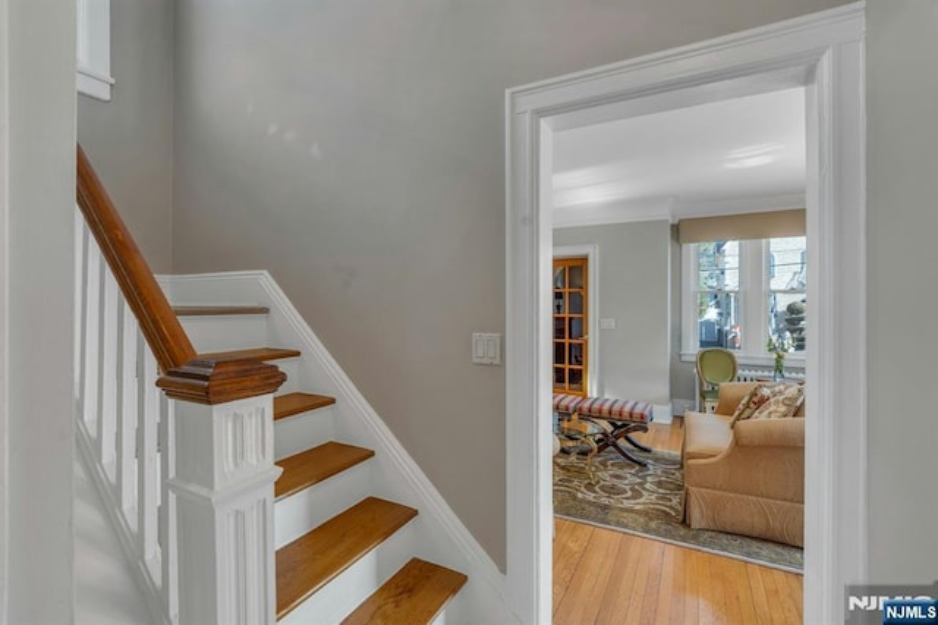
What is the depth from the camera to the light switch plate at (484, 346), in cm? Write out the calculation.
Opposite edges: (486, 332), (486, 365)
Physical size across the view ~ 12.1 cm
Size in pixels = 365 - 332 = 33 px
Focal length ~ 430 px
Depth = focal length * physical size / size in pixels = 430 * 12.1 / 33 = 157.7 cm
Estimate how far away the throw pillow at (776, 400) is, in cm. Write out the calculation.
Opposite edges: (750, 418), (803, 386)
Physical size across the view ~ 37.4 cm
Size in pixels = sqrt((803 - 750)**2 + (418 - 386)**2) = 62 px
Depth = focal length * physical size / size in pixels = 430 * 37.4 / 62 = 259.4 cm
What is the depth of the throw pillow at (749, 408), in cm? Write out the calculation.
Opposite edges: (763, 387), (730, 426)
Physical size across the view ~ 35.5 cm
Size in pixels = sqrt((763 - 730)**2 + (426 - 387)**2) = 51 px
Depth = focal length * physical size / size in pixels = 430 * 35.5 / 51 = 299.3 cm
